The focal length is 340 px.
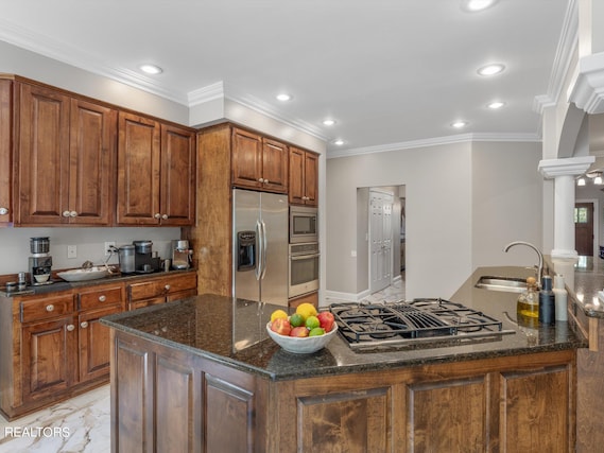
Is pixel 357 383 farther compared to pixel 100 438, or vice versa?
pixel 100 438

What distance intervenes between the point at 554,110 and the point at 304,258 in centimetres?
318

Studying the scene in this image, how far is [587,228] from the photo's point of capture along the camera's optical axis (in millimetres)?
10454

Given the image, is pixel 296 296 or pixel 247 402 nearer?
pixel 247 402

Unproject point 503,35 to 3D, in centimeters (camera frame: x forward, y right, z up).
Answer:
(236, 143, 136)

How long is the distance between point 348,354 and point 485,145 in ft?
15.5

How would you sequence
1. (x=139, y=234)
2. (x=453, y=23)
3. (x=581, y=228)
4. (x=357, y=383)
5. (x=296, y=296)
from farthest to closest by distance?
(x=581, y=228) > (x=296, y=296) > (x=139, y=234) > (x=453, y=23) > (x=357, y=383)

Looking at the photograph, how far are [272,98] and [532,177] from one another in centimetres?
391

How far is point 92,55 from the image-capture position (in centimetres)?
275

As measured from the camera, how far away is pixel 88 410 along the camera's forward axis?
2.56 meters

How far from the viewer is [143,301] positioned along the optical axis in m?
3.11

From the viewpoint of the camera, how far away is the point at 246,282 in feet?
11.7

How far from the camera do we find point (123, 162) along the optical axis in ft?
10.0

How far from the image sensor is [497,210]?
488 centimetres

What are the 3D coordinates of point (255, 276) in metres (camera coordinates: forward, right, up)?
(3.68, -0.50, -0.54)

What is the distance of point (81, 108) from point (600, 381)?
3.66m

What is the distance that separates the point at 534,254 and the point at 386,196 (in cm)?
309

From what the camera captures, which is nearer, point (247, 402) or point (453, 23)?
point (247, 402)

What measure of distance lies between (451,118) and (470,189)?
124 centimetres

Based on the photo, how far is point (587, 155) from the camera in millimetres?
3102

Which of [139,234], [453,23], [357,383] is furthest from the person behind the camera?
[139,234]

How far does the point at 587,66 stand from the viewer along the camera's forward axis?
124cm

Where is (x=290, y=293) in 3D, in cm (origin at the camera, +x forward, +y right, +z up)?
(422, -14, -83)
